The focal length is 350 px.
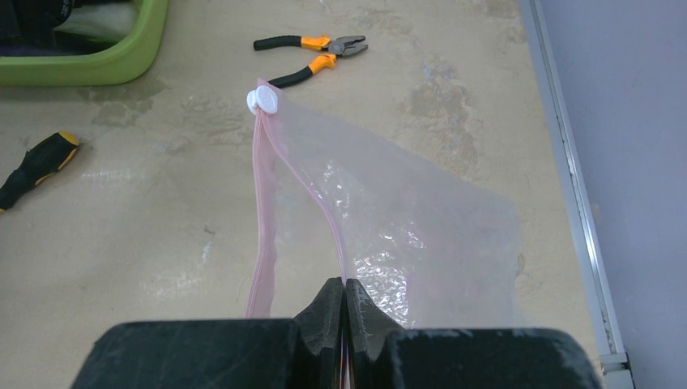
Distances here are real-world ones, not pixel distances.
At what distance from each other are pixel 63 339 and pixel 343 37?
0.458 metres

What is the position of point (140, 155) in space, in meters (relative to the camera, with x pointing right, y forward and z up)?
(-0.238, 0.398, 0.050)

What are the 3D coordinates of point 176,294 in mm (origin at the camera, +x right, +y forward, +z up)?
(-183, 369, -101)

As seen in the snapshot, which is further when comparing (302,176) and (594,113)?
(594,113)

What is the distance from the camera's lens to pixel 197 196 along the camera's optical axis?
39.4 centimetres

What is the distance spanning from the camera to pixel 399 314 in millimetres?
387

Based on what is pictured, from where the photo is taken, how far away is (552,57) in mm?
512

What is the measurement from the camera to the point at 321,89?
17.34 inches

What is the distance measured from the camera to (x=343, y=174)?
16.56 inches

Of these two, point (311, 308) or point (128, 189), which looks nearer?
point (311, 308)

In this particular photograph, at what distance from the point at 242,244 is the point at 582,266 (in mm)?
407

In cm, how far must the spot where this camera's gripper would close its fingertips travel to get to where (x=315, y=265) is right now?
25.4

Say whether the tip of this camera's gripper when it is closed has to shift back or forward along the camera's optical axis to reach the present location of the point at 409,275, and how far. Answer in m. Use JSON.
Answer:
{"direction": "forward", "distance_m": 0.254}

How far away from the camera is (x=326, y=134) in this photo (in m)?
0.431

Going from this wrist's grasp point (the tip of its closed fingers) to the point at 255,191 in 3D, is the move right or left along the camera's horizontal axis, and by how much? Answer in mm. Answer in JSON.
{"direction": "left", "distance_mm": 105}

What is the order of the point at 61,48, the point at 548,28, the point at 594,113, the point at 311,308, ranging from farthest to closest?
the point at 548,28 > the point at 594,113 > the point at 61,48 > the point at 311,308

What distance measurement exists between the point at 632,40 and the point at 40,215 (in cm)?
69.9

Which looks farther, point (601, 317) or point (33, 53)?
point (601, 317)

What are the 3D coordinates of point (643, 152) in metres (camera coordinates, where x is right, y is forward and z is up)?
(0.344, 0.406, 0.054)

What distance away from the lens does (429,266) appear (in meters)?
0.405

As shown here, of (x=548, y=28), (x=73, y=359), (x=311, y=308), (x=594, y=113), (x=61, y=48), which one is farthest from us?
(x=548, y=28)

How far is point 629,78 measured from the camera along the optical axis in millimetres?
419

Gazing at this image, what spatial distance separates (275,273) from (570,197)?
390mm

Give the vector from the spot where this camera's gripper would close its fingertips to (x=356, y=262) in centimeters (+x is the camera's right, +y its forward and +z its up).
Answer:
(1.0, 25.3, -3.6)

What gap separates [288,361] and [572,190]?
52.9 cm

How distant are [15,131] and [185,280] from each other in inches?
10.10

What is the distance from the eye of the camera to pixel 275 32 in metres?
0.453
